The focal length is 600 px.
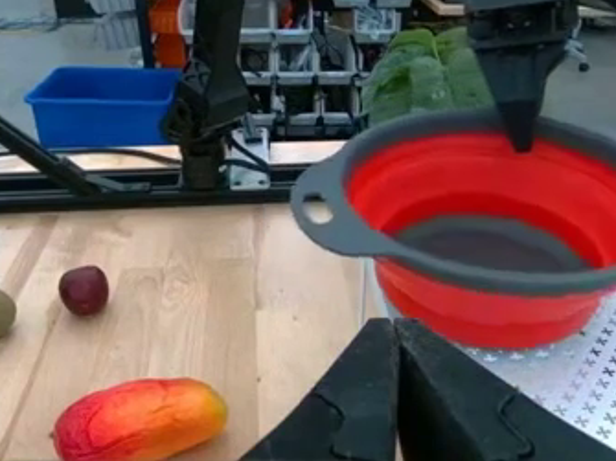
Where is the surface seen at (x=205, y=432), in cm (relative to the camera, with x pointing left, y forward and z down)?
(7.4, 42.9, 14.7)

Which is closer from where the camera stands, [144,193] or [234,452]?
[234,452]

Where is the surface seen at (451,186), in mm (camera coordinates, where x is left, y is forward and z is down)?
(-106, 433, -32)

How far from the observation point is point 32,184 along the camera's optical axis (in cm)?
76.5

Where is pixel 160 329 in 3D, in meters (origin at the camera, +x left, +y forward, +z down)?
(0.138, 0.560, 0.093)

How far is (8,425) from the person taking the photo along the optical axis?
466 mm

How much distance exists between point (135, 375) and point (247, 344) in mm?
100

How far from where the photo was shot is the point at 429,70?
0.57 metres

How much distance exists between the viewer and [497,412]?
2.62 inches

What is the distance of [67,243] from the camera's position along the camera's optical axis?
26.99 inches

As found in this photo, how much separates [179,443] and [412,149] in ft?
0.88

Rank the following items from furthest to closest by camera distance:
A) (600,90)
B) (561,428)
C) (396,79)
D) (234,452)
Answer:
(600,90), (396,79), (234,452), (561,428)

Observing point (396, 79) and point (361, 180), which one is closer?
point (361, 180)

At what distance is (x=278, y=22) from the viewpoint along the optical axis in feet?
7.47

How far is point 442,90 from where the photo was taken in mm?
563

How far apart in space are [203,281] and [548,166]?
364 mm

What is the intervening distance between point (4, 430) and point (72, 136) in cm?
212.5

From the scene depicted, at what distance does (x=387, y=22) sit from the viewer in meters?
2.27

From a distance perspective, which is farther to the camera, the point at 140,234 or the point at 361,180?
the point at 140,234

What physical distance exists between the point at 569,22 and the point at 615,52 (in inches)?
189.39

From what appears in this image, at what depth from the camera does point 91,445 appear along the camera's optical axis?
40.2 cm

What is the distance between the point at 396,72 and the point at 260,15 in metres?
1.81

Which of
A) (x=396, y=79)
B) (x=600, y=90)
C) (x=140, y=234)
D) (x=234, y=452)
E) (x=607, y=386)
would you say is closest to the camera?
(x=607, y=386)
